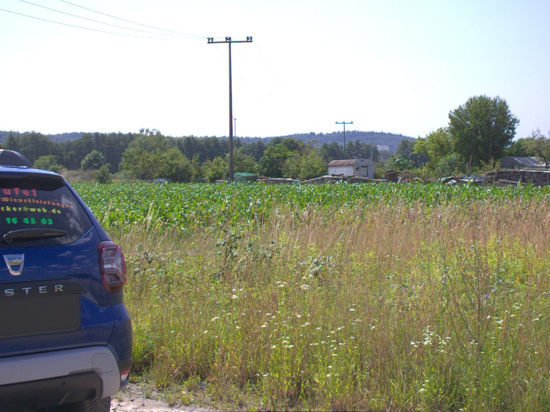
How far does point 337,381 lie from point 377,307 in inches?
24.3

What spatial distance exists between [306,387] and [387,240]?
22.3 feet

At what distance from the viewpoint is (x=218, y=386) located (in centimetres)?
836

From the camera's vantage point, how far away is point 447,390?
720 cm

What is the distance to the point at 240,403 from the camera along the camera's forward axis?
799cm

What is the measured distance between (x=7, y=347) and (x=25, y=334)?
127 mm

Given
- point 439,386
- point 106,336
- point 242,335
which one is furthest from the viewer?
point 242,335

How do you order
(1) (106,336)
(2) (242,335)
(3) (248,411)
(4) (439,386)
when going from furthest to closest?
(2) (242,335), (3) (248,411), (4) (439,386), (1) (106,336)

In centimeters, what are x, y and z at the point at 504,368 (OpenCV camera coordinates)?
(137, 97, 706)

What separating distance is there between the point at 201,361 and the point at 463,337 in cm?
222

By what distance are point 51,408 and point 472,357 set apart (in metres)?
2.86

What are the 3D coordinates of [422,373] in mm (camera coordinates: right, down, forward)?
(904, 1022, 7226)

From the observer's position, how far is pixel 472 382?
7.20m

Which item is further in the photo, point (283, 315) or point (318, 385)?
point (283, 315)

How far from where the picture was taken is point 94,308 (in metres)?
5.86

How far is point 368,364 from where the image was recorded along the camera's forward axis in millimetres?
7853

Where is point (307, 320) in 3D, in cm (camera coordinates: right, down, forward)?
(24, 83, 860)

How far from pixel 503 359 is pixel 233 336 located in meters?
2.57

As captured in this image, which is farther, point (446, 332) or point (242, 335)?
point (242, 335)

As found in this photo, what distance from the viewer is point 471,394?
719cm

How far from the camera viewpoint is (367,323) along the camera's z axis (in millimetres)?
7957

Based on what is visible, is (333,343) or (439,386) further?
(333,343)

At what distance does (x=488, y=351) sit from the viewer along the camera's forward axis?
24.0 feet
